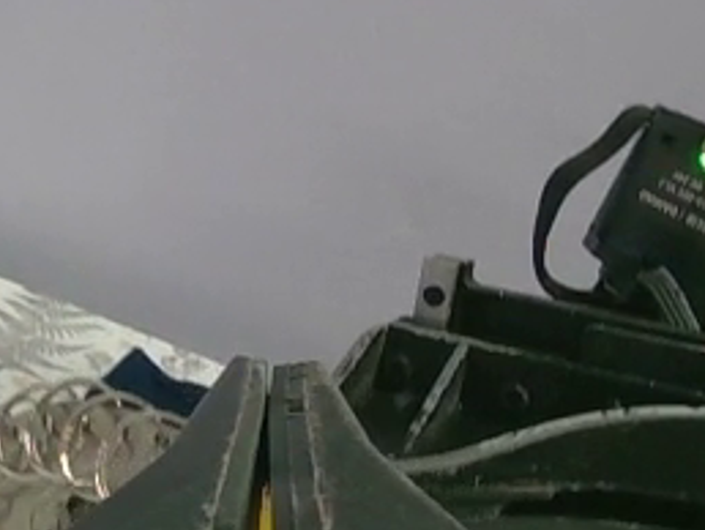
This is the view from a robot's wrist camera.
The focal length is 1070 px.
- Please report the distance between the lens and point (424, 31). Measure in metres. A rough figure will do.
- About 0.81 m from the camera.
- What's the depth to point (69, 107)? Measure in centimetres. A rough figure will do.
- The camera is 90 cm from point (69, 107).
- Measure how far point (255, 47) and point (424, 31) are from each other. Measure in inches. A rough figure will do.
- My estimate is 5 in.
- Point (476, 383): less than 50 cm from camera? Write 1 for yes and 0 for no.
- 1
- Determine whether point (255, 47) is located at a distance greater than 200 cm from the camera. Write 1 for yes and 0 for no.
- 0
